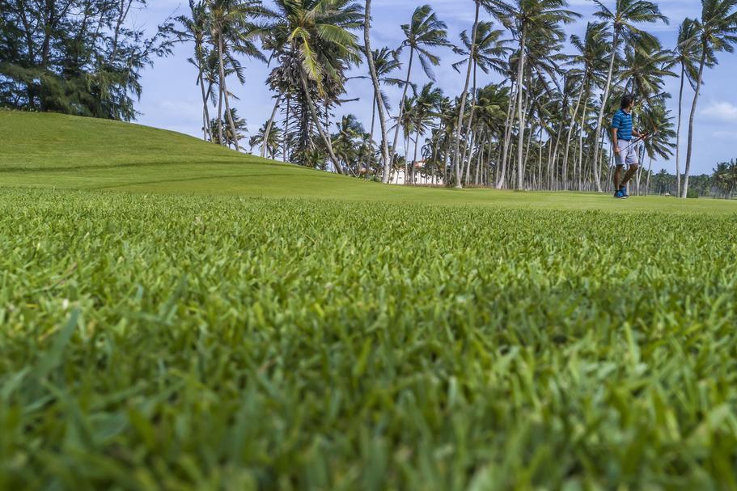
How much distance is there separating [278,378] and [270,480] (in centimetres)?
30

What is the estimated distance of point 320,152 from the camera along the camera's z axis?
166 ft

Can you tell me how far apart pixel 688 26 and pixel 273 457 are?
50539 mm

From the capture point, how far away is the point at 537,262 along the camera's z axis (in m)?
2.23

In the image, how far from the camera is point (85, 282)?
1.76 metres

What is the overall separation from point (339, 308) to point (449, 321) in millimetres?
268

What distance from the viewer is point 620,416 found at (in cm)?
78

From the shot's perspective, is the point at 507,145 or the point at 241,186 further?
the point at 507,145

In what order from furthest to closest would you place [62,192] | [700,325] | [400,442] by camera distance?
[62,192] > [700,325] > [400,442]

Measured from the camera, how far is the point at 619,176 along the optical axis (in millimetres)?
10630

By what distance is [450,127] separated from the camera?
62413 mm

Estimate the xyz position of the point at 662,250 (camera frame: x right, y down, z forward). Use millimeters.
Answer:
(1380, 23, 2677)

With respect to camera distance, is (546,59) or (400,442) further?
(546,59)

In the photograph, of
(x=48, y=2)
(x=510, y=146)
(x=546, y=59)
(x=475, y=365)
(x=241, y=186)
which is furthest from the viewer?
(x=510, y=146)

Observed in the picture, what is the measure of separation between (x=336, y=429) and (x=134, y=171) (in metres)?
18.0

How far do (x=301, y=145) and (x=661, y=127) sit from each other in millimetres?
42729

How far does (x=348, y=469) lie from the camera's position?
641mm

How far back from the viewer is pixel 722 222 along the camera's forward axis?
206 inches

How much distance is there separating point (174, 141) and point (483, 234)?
75.6ft

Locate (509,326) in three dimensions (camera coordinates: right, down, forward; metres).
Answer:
(0.30, 0.17, 1.26)

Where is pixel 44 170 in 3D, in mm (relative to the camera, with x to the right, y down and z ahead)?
(-9066, -2130, 17355)

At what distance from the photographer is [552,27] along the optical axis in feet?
123

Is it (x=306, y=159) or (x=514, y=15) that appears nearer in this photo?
(x=514, y=15)
